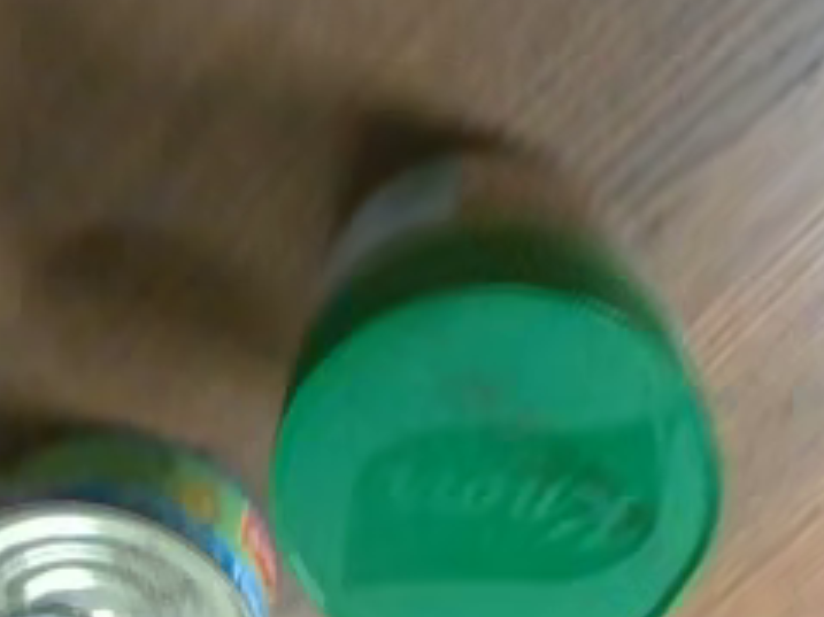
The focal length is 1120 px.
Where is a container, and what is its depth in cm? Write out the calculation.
Location: (498, 487)
Edge pixels: (302, 357), (718, 496)
Size in the image = sqrt((718 - 302)^2 + (496 - 357)^2) = 439 px
Actual size ≈ 6.3 cm
Distance = focal length * actual size / size in the image = 1120 * 6.3 / 439 = 16.1 cm
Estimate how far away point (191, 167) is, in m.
0.234
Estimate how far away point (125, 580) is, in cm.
22.8
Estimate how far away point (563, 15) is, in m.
0.223
